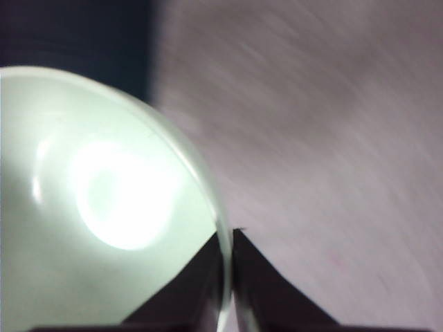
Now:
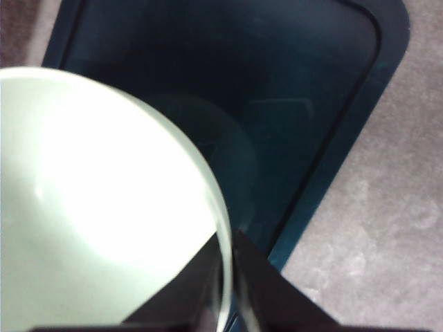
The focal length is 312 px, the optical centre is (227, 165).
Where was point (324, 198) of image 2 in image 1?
[161, 81]
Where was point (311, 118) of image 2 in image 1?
[136, 28]
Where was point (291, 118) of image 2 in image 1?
[125, 31]
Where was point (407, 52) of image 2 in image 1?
out of view
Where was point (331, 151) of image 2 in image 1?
[152, 47]
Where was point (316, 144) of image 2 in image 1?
[144, 45]
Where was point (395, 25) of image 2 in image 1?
out of view
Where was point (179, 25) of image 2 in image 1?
out of view
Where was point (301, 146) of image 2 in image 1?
[136, 49]
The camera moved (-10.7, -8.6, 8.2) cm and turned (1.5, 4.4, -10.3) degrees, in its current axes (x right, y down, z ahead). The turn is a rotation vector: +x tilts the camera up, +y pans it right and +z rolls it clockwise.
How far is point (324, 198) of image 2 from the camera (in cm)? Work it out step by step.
Same point in image 1: (161, 81)
Lens distortion: small
Without the rotation = (161, 81) rotated by (-1.5, -4.4, 10.3) degrees = (152, 76)
Parallax in x = 152 - 324 = -172 px
Pixels from centre = 152 - 227 = -75 px
Depth = (focal length · move right - pixels from centre · move ahead) / parallax = (312 · (-10.7) - (-75) · 8.2) / (-172) = (-3338.4 - (-615)) / (-172) = -2723.4 / (-172) = 15.8 cm
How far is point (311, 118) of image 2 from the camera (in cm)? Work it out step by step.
Same point in image 1: (136, 28)
Lens distortion: small
Without the rotation = (136, 28) rotated by (-1.5, -4.4, 10.3) degrees = (137, 18)
Parallax in x = 137 - 311 = -174 px
Pixels from centre = 137 - 227 = -90 px
Depth = (focal length · move right - pixels from centre · move ahead) / parallax = (312 · (-10.7) - (-90) · 8.2) / (-174) = (-3338.4 - (-738)) / (-174) = -2600.4 / (-174) = 14.9 cm
